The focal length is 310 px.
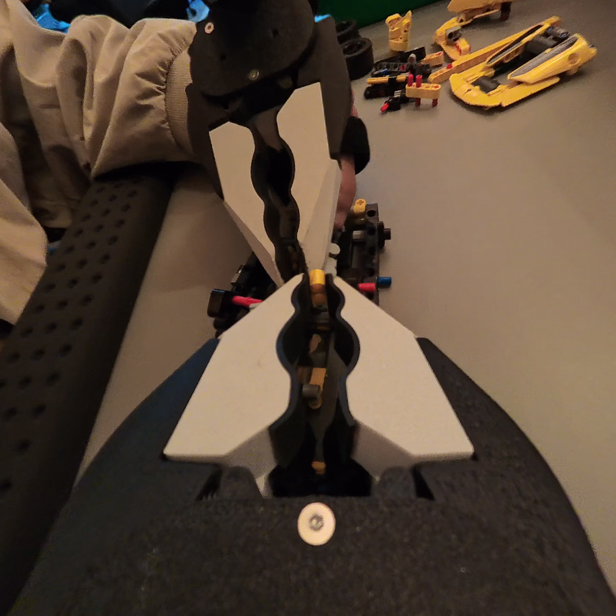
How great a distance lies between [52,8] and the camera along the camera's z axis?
7.581 ft

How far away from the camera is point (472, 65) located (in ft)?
0.955

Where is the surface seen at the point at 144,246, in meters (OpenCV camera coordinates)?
(-0.147, -0.055, 0.289)

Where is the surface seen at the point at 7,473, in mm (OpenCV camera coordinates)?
(-175, 97, 189)

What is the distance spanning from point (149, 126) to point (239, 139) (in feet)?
0.571

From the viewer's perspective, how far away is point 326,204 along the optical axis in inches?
5.99

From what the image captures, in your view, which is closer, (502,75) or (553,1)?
(502,75)

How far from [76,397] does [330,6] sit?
505 millimetres

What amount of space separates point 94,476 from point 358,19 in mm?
539

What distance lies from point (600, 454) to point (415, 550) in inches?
5.33

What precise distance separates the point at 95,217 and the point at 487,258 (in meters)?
0.346

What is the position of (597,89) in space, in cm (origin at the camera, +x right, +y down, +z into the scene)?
(22.3, -16.8, 22.8)

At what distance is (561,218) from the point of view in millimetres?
184

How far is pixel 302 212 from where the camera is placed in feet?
0.499

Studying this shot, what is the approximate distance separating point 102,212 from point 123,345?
15.5 cm

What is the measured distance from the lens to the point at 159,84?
10.63 inches

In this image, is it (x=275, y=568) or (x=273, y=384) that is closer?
(x=275, y=568)

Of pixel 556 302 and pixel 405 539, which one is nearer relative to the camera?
pixel 405 539

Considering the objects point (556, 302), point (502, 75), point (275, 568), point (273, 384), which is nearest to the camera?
point (275, 568)

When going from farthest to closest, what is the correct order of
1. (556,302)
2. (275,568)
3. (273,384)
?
1. (556,302)
2. (273,384)
3. (275,568)

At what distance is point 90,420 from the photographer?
21.2 centimetres

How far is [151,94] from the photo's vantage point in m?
0.268

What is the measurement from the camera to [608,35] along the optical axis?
25.5 centimetres
